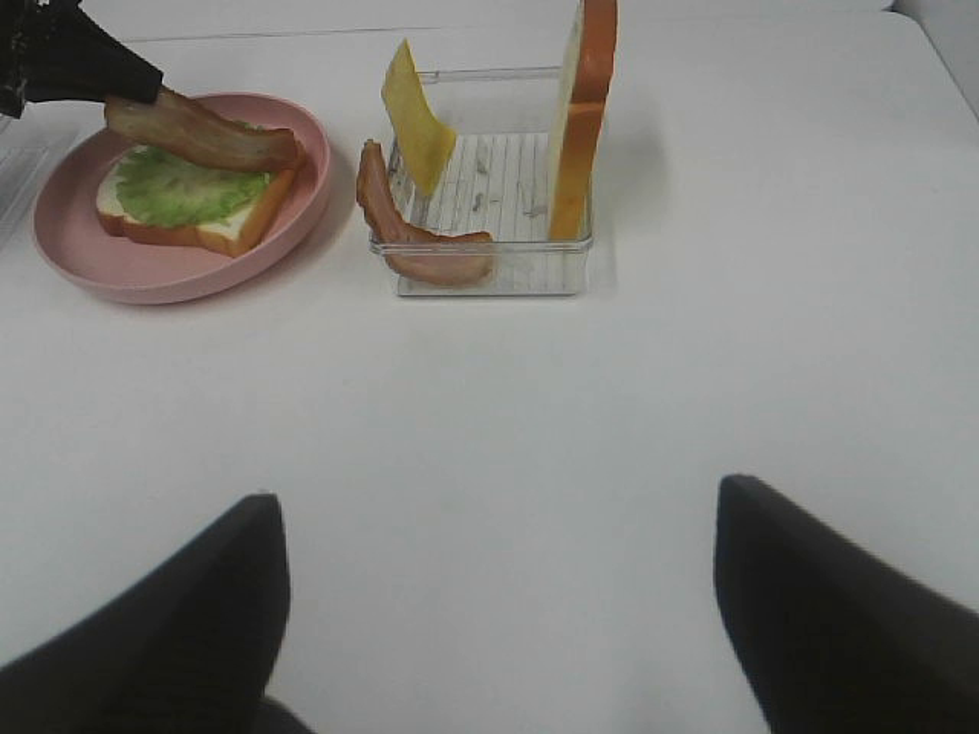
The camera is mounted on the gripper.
If I nudge the bacon strip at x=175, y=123 horizontally to increase its separation from the gripper, does it move left or right?
Answer:
left
Cropping away the half of the image with the bacon strip, which half would be kept, right or left?
Answer:
right
